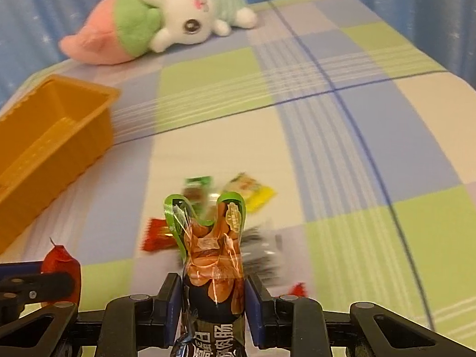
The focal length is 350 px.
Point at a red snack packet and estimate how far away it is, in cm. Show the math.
Location: (158, 237)
Edge pixels: (153, 218), (160, 250)
Size in pixels = √((160 - 153)² + (250 - 218)²) = 33 px
True size ≈ 2.8 cm
Distance = focal length · true size / size in pixels = 350 · 2.8 / 33 = 29.7 cm
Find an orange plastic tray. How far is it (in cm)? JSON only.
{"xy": [32, 169], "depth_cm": 31.6}
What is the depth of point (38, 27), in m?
0.717
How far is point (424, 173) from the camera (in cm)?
26.1
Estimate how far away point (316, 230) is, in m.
0.259
